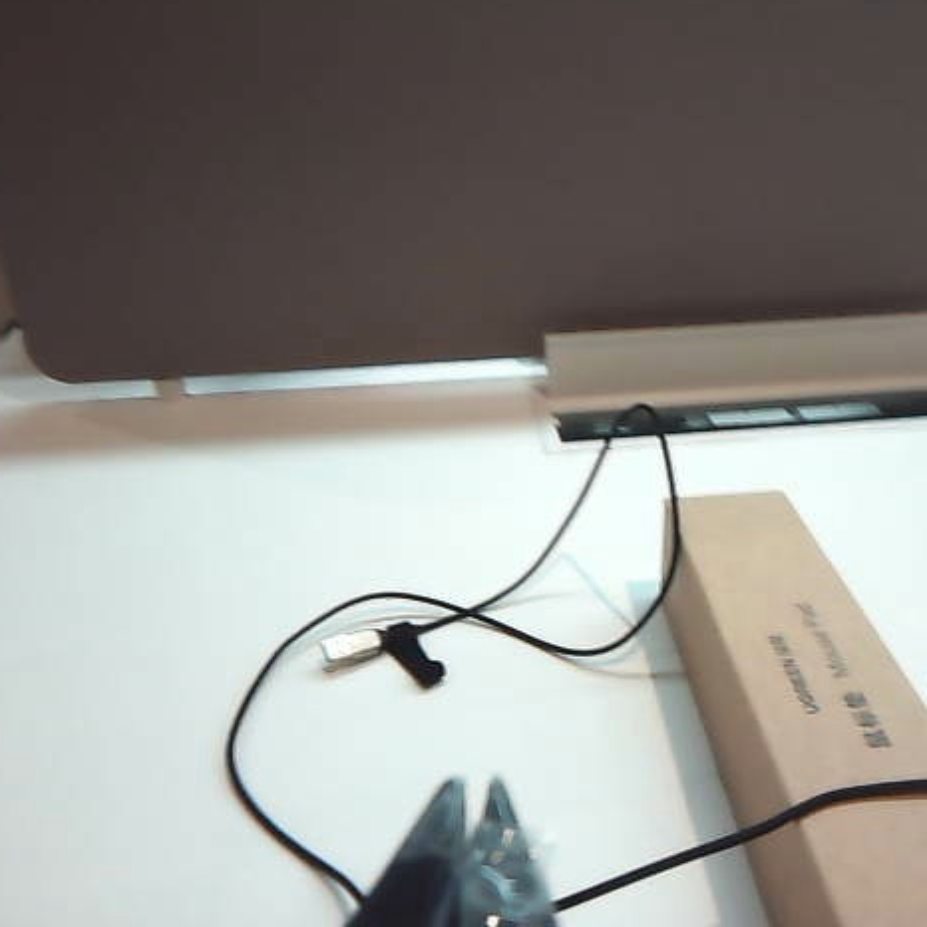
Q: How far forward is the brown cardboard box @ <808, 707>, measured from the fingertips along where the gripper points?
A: Still 187 millimeters.
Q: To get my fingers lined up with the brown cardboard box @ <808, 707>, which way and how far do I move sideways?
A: 100 millimeters to the right, approximately.
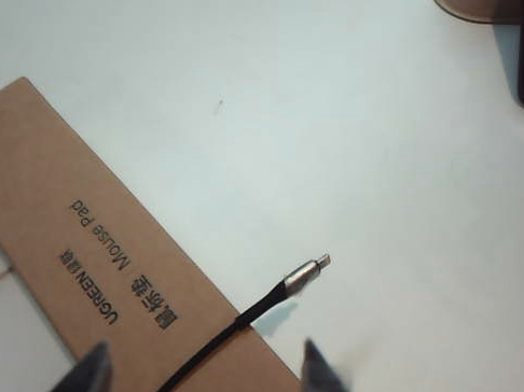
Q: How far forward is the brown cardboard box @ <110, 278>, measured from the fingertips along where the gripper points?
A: Still 113 millimeters.
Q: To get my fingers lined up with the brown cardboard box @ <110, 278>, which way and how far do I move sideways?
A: 60 millimeters to the left, approximately.
